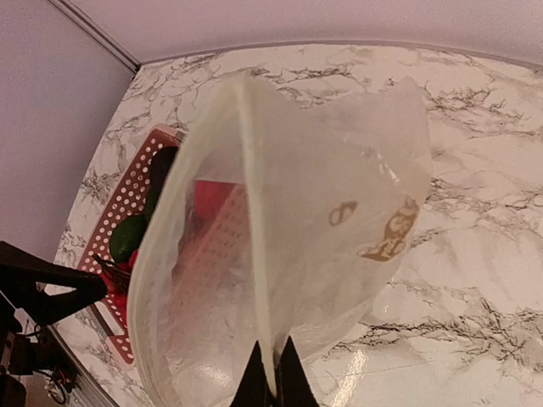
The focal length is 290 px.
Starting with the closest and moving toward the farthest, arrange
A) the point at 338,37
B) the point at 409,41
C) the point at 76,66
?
the point at 409,41, the point at 338,37, the point at 76,66

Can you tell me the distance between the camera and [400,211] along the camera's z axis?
0.995 feet

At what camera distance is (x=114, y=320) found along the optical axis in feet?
1.18

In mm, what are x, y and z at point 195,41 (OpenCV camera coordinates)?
(-157, -363, 589)

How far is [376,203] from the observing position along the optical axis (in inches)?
12.12

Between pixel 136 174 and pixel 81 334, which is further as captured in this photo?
pixel 81 334

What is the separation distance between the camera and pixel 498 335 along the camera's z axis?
0.21 meters

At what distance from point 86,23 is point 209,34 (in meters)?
0.38

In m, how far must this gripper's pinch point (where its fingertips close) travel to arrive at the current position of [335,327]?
0.23

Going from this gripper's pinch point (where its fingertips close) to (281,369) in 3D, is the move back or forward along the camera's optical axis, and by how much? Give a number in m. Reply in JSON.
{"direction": "back", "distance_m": 0.022}

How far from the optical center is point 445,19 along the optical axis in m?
0.31

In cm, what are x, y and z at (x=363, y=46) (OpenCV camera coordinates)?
(15.9, -24.9, 40.7)

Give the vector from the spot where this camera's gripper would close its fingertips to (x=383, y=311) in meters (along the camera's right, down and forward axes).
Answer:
(0.127, 0.066, 0.187)

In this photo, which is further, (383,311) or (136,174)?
(136,174)

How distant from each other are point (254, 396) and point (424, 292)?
27.4 centimetres

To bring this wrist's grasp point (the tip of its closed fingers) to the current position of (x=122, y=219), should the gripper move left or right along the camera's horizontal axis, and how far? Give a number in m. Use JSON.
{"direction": "left", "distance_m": 0.232}

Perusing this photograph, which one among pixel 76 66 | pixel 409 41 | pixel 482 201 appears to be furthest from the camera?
pixel 76 66

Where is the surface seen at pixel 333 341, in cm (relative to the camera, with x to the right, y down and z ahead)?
(7.3, 15.0, 28.3)

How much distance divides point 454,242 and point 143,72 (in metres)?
0.77

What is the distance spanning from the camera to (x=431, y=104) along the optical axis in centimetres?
32.9

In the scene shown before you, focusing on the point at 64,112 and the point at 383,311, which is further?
the point at 64,112

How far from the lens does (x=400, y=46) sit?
1.242 feet

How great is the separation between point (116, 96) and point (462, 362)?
37.41 inches

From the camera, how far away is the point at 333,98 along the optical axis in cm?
39.6

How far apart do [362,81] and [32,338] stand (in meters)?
0.91

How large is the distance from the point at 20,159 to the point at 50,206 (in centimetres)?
15.0

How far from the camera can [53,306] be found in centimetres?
14.7
